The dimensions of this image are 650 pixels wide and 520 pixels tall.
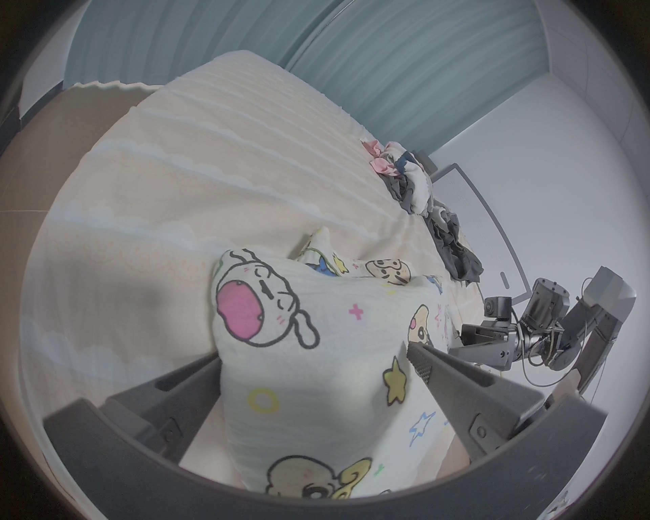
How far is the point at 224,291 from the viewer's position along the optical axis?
7.7cm

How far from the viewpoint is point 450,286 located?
0.494 meters

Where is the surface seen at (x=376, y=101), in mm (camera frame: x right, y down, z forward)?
(410, -1243, 1055)

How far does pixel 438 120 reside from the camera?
1.251 meters

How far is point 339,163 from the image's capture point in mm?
320

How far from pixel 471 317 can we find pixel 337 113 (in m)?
1.045

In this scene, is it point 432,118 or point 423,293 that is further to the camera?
point 432,118

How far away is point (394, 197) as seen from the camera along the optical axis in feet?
1.544

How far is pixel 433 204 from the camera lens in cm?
70.3

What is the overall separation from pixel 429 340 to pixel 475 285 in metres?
1.379

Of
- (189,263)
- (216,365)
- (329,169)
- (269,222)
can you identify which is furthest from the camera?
(329,169)

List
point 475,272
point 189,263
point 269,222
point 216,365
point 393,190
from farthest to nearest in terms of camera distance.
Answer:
point 475,272 → point 393,190 → point 269,222 → point 189,263 → point 216,365

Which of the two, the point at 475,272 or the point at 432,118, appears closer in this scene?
the point at 475,272

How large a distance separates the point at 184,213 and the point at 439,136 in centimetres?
233.3

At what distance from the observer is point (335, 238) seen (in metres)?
0.196

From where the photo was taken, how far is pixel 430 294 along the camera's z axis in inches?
5.31

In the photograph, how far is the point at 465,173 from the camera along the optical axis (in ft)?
4.481

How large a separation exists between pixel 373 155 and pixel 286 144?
491 mm

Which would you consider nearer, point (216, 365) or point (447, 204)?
point (216, 365)

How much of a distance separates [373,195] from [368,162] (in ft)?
0.702

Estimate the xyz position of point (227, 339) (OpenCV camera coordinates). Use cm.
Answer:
(-4.3, 3.5, 6.7)

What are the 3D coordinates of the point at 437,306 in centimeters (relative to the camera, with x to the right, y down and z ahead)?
(10.5, 4.3, 14.2)

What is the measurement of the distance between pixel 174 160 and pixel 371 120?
64.39 inches
